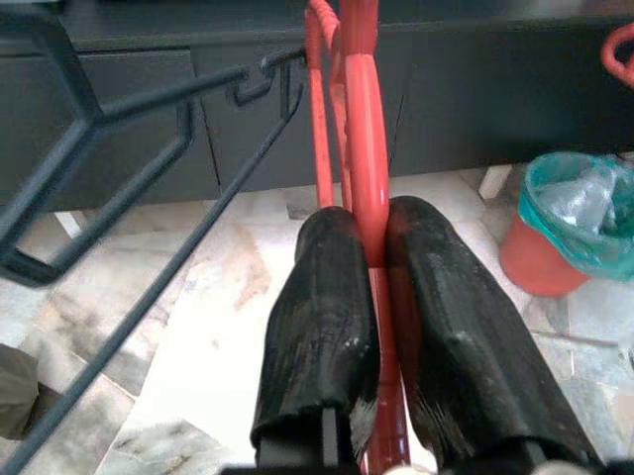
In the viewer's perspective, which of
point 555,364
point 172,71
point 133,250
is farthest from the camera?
point 133,250

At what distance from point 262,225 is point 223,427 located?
0.518 metres

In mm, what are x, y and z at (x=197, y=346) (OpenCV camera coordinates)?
(-258, 249, 864)

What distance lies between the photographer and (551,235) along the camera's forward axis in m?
0.765

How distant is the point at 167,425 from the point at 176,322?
0.219 m

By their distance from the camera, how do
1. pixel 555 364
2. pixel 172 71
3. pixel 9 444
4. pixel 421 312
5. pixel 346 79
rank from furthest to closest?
pixel 555 364 → pixel 9 444 → pixel 172 71 → pixel 346 79 → pixel 421 312

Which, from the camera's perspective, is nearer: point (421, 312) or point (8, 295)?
point (421, 312)

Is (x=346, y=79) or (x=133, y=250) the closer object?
(x=346, y=79)

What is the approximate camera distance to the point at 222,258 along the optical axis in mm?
1020

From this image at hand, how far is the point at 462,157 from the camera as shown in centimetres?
87.5

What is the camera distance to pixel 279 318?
0.062 m

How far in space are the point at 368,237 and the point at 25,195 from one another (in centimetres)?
8.5

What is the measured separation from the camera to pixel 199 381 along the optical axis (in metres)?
0.816

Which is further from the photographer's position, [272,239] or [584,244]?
[272,239]

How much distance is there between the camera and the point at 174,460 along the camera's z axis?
724 millimetres

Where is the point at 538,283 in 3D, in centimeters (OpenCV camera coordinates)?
(49.2, 11.4, 87.9)

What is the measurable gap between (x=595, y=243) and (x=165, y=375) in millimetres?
883

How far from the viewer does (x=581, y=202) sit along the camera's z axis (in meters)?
0.846

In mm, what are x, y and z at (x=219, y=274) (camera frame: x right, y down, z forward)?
(-241, 105, 988)

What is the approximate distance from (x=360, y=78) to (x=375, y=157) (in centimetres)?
1.9

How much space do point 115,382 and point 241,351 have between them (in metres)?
0.259

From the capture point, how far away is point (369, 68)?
0.305 ft

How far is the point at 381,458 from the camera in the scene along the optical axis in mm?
82
